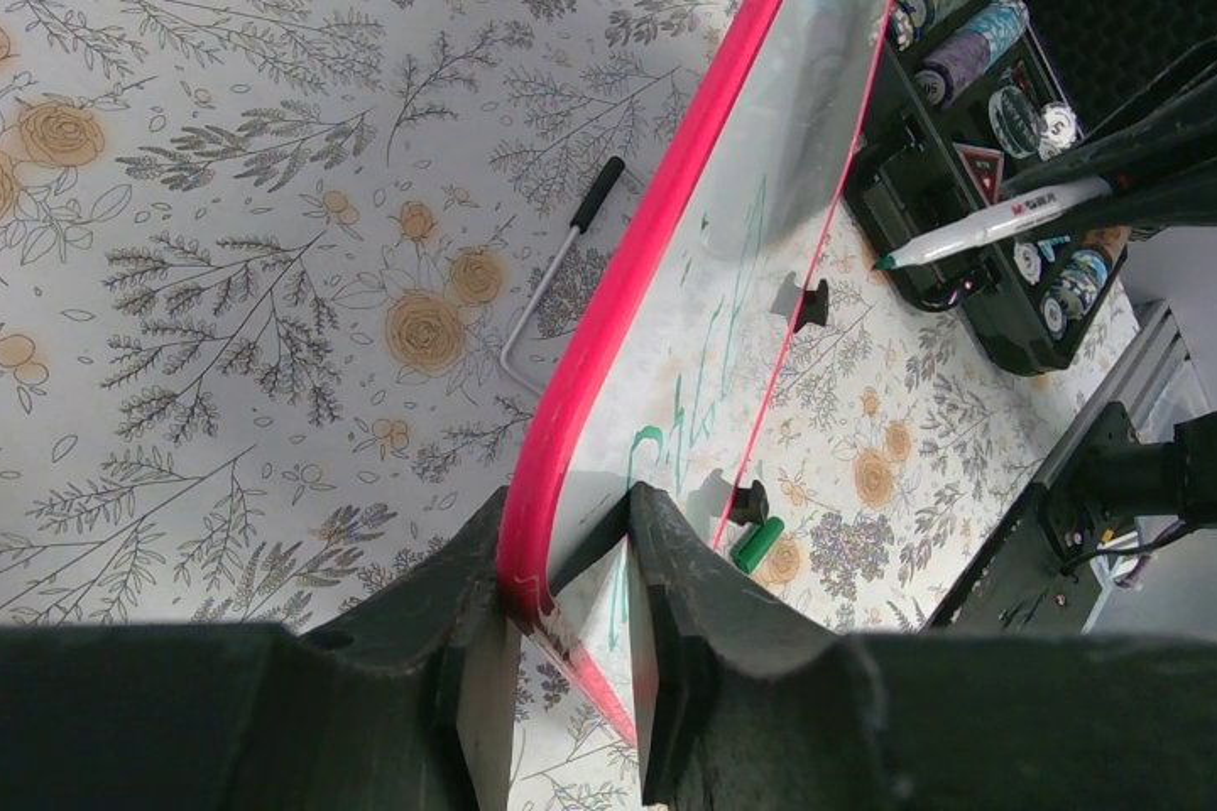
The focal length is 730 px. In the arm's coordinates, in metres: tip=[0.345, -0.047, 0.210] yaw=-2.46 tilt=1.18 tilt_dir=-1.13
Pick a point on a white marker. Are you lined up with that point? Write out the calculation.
White marker: pixel (1036, 206)
Where the gripper would land if lowered vertically: (359, 547)
Gap right in the picture ~ 0.143 m
Gap up in the picture ~ 0.097 m
Picture right, in the arm's axes = (cos(yaw), sin(yaw)) = (cos(-2.46), sin(-2.46)) = (-0.777, -0.630)
Picture up, in the arm's axes = (-sin(yaw), cos(yaw)) = (0.630, -0.777)
Move = gap right * picture right + gap up * picture up = 0.143 * (-0.777, -0.630) + 0.097 * (0.630, -0.777) = (-0.050, -0.165) m
Target = tip + move = (0.345, -0.047) + (-0.050, -0.165) = (0.295, -0.212) m
Length of the move = sqrt((-0.050)**2 + (-0.165)**2) = 0.172 m
Lined up (within 0.02 m)? 0.172 >= 0.02, so no
